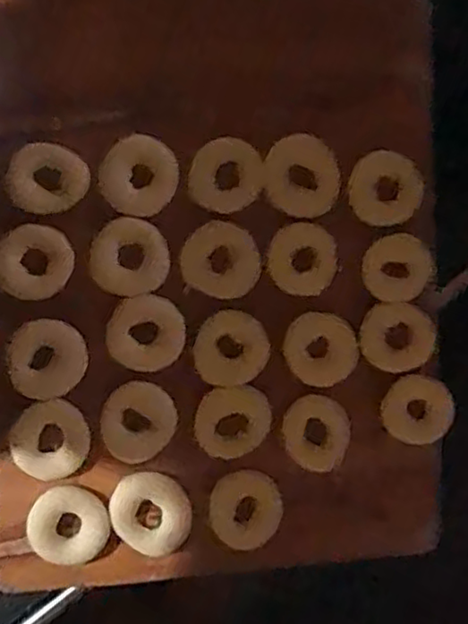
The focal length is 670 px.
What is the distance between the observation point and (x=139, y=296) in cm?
62.2

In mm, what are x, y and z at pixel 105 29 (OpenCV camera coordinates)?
(-122, -269, 603)

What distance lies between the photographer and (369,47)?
0.658m

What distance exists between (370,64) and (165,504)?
47.3 cm

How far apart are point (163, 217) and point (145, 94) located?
0.120 meters

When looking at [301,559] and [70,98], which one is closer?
[70,98]

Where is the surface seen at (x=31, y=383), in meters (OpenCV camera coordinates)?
(-0.184, 0.065, 0.604)

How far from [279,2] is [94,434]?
459 mm

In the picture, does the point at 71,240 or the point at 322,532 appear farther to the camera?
the point at 322,532

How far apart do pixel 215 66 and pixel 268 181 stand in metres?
0.124

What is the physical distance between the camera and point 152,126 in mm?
609

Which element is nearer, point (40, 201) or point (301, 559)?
point (40, 201)

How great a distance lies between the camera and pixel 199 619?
75.7 cm

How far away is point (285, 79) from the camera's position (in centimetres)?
64.5

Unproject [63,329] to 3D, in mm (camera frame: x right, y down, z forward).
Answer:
(-156, 15, 604)

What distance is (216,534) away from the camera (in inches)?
25.70

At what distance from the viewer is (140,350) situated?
0.629 metres

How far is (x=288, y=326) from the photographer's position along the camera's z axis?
65.4 cm

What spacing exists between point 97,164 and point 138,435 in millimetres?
257

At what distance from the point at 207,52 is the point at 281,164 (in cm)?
13.2

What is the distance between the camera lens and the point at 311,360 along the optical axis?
66.3cm
